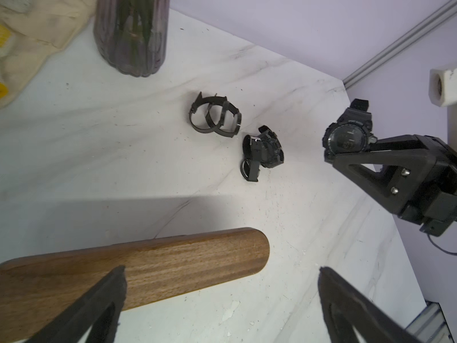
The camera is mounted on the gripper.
**Question:** Would the black digital watch at (346, 137) lead if the bulky watch at (263, 152) and the black digital watch at (346, 137) got reeled in toward the camera together?
A: no
B: yes
**Answer:** B: yes

**Question:** To centre the black digital watch at (346, 137) in the photo, should the camera be panned left or right?
A: left
B: right
**Answer:** B: right

**Question:** If the photo were rotated a quarter turn counterclockwise, would the black digital watch at (346, 137) end up nearer the top or bottom?
A: bottom
B: top
**Answer:** B: top

